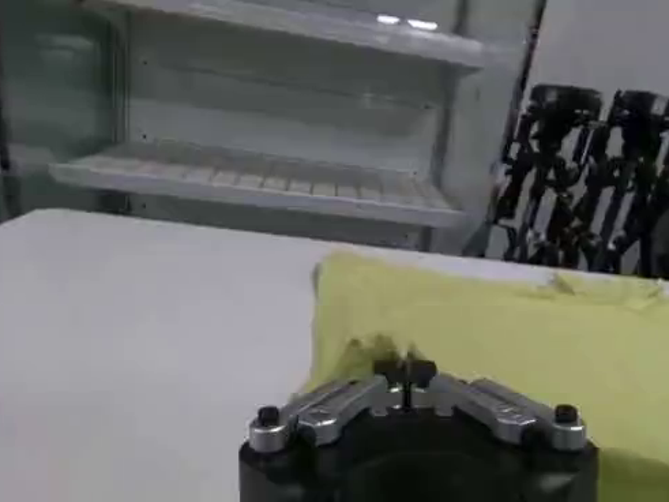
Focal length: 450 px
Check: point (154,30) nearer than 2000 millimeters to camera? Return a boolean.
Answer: True
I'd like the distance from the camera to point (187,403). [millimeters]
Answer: 282 millimeters
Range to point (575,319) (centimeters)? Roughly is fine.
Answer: 44 centimeters
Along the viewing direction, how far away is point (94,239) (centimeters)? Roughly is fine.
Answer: 49 centimeters
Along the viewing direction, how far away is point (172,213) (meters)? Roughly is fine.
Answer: 1.36 meters
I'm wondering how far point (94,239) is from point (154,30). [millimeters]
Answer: 942 millimeters
